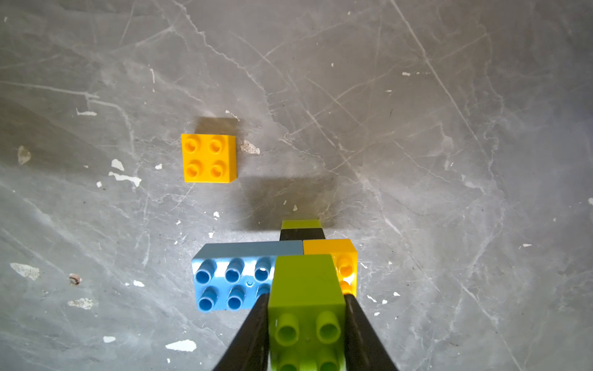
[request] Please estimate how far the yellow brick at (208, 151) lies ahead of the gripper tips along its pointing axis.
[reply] The yellow brick at (208, 151) is 7.5 centimetres ahead.
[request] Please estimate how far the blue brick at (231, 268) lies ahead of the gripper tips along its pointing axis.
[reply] The blue brick at (231, 268) is 2.3 centimetres ahead.
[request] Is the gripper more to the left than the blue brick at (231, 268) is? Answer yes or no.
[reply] No
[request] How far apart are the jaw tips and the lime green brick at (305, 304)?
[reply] 2.1 centimetres, roughly.
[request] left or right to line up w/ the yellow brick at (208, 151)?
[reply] Left!
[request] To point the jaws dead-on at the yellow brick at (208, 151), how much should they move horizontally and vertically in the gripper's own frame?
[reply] Move the gripper 6.8 centimetres left and 4.4 centimetres up.
